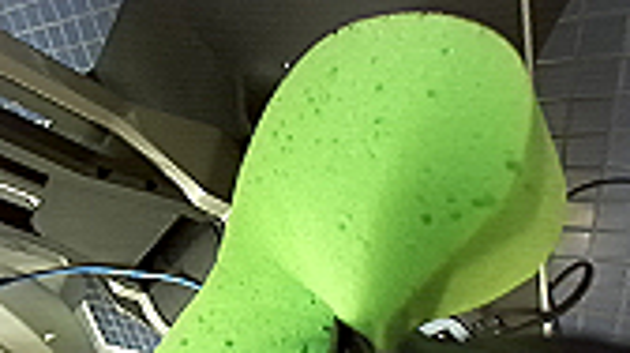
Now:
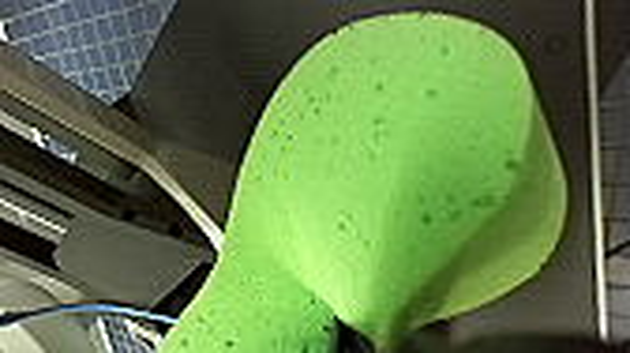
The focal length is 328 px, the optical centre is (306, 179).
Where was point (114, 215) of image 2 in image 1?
[89, 174]
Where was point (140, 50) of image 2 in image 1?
[103, 25]
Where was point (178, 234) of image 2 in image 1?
[153, 189]
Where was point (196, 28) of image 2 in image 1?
out of view
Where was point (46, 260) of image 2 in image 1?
[26, 227]
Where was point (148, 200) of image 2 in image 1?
[121, 159]
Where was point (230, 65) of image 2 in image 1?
[195, 31]
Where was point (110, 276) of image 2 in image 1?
[91, 237]
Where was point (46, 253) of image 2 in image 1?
[24, 220]
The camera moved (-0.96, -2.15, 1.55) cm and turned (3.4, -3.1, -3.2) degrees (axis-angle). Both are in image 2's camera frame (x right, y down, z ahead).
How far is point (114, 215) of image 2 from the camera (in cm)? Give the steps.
Match in image 1: (89, 174)
Lens distortion: small
With the camera's turn undone = (89, 174) rotated by (-3.4, 3.1, 3.2) degrees = (114, 182)
Parallax in y = 182 - 215 = -33 px
Pixels from centre = 182 - 179 = 3 px
Depth = (focal length × move down - pixels from centre × move ahead) / parallax = (328 × (-2.15) - 3 × 1.55) / (-33) = (-705.2 - 4.65) / (-33) = -709.85 / (-33) = 21.5 cm
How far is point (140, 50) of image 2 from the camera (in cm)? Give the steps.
Match in image 1: (103, 25)
Lens distortion: small
With the camera's turn undone = (103, 25) rotated by (-3.4, 3.1, 3.2) degrees = (139, 42)
Parallax in y = 42 - 50 = -8 px, too small to triangulate
Depth by eye ≈ 72.7 cm
